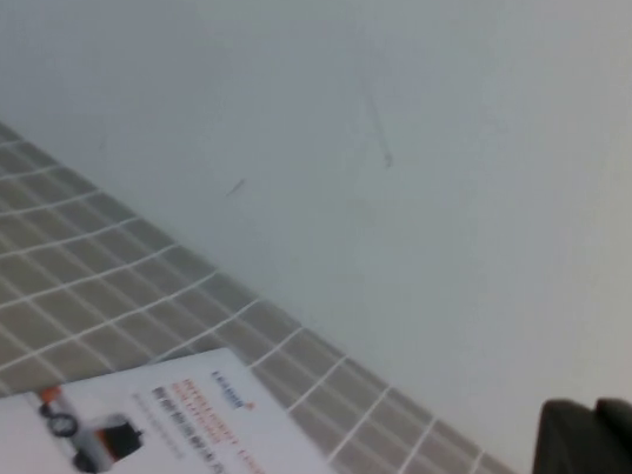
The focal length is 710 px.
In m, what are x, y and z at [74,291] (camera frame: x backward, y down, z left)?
(-0.523, 0.040, 0.179)

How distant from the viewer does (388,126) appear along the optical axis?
557mm

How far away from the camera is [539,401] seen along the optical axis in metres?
0.579

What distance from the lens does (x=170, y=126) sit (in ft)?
2.068

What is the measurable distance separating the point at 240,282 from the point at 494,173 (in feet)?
0.816

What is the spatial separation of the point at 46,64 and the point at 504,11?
1.352 feet

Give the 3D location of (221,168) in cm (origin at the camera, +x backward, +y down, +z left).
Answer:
(-62.4, -6.0, 8.3)

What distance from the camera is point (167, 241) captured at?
0.649 m

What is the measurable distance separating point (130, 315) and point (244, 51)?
0.234 meters

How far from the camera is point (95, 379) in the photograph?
452 mm

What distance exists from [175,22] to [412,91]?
0.212m

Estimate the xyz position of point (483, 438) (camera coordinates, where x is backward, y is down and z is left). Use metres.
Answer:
(-0.609, 0.172, -0.143)

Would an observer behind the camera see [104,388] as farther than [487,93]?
No

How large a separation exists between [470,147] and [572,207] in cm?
8.5

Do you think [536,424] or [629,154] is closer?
[629,154]

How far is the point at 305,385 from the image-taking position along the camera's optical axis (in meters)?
0.566

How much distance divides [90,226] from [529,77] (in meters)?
0.372

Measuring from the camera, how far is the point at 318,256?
614mm

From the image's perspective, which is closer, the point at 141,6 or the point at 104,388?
the point at 104,388

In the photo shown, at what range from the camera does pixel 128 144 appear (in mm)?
651

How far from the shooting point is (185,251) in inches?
25.57

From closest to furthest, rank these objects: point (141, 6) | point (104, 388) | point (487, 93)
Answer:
point (104, 388) < point (487, 93) < point (141, 6)

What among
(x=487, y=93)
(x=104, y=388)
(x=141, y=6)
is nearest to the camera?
(x=104, y=388)
